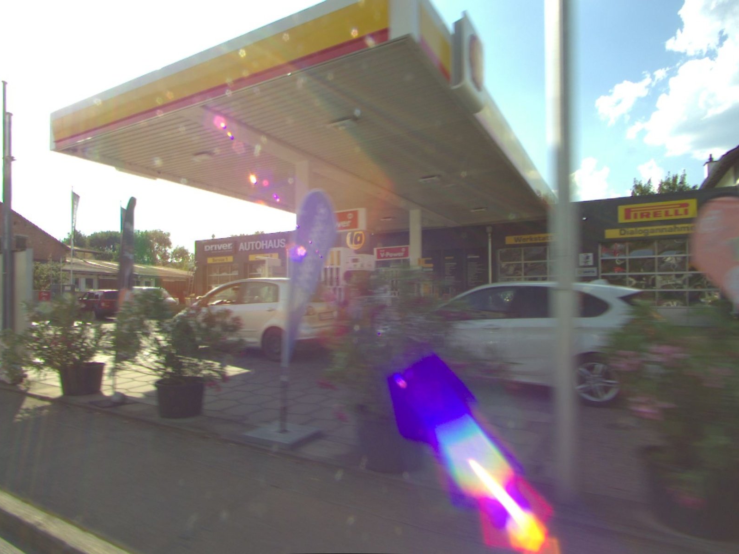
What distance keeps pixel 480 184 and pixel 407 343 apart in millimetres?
12676

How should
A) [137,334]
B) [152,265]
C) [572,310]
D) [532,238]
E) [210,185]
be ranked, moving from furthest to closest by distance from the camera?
[152,265], [532,238], [210,185], [137,334], [572,310]

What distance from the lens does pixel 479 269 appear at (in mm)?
22055

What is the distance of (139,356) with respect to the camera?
4.01 m

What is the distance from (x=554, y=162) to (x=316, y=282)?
7.91ft

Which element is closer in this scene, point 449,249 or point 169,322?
point 169,322

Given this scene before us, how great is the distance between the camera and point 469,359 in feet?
21.7

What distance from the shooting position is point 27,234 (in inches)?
1685

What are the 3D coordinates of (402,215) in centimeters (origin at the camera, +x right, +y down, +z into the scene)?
(141, -257, 1995)

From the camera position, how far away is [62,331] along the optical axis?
5.42 meters

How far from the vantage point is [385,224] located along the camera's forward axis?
73.1 ft

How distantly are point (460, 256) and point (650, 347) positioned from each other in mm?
20108

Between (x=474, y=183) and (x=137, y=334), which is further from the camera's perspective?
(x=474, y=183)

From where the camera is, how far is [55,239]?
45.6 meters

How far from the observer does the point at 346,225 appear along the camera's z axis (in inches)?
427

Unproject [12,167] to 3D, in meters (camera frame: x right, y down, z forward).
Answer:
(-5.27, -1.55, 6.41)

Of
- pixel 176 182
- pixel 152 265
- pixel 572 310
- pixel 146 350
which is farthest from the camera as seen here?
pixel 152 265

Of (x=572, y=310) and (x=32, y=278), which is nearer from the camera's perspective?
(x=572, y=310)

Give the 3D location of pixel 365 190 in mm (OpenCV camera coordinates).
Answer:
(-166, -2714, 14913)

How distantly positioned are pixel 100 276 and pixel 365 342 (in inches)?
1864

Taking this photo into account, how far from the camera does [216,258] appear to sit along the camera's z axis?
30.5 metres

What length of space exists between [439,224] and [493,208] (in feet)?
12.2

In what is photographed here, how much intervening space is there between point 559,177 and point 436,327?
1.18 metres
